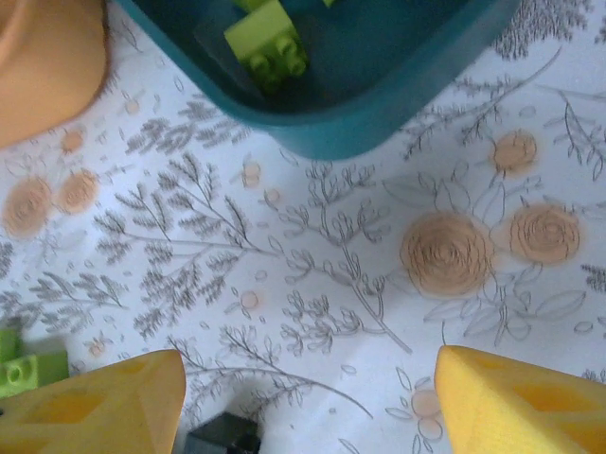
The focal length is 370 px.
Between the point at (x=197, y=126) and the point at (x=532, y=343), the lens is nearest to the point at (x=532, y=343).
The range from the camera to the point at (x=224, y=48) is 0.22 metres.
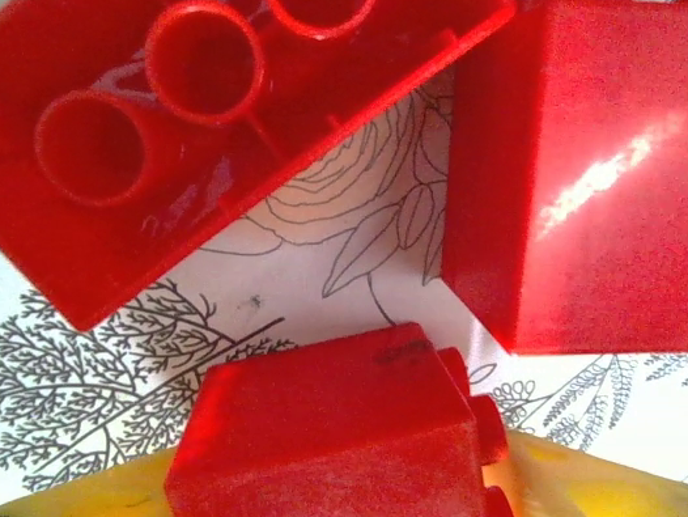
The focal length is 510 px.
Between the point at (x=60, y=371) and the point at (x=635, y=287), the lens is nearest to the point at (x=635, y=287).
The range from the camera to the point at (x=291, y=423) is 0.07 metres.
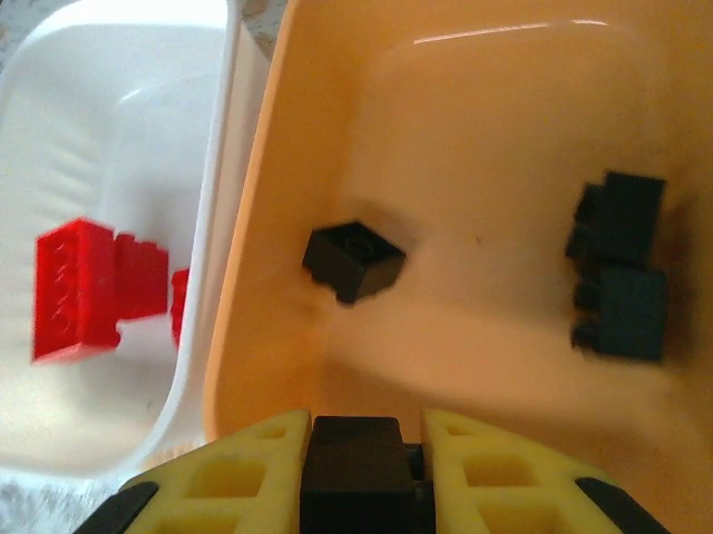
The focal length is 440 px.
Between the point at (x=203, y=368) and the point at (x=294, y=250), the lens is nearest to the point at (x=203, y=368).
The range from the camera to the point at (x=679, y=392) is 0.14 metres.
